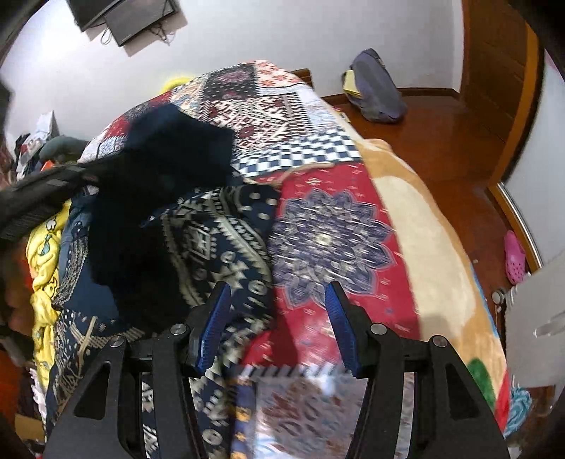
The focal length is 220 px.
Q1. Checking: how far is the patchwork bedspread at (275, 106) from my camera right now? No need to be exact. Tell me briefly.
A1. The depth is 16 in.

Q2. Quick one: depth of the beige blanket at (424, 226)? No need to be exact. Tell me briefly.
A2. Depth: 7 in.

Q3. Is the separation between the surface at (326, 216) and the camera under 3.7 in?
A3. No

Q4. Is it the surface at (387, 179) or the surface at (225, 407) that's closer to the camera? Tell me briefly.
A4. The surface at (225, 407) is nearer the lens.

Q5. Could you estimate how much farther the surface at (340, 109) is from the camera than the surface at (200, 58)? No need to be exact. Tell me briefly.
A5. 12 in more distance.

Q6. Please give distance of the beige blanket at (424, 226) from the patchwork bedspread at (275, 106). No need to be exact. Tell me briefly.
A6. They're about 15 in apart.

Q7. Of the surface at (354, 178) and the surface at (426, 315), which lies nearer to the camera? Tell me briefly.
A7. Pretty sure it's the surface at (426, 315).

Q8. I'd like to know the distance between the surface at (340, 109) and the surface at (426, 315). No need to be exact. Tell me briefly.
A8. Roughly 56 in.

